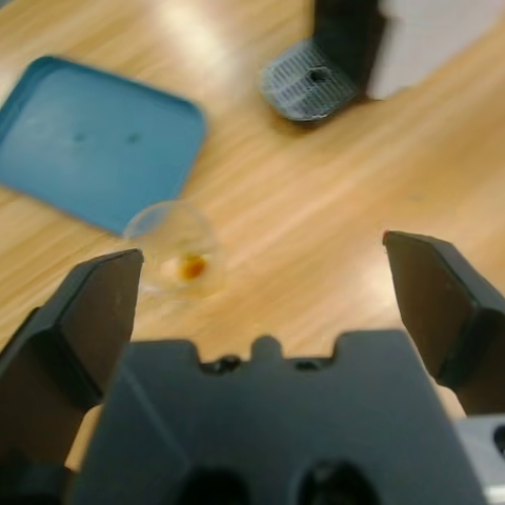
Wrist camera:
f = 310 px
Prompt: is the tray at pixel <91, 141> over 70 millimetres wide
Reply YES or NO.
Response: YES

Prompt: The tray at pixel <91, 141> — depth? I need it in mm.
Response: about 348 millimetres

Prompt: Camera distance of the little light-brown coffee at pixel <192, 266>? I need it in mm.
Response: about 316 millimetres

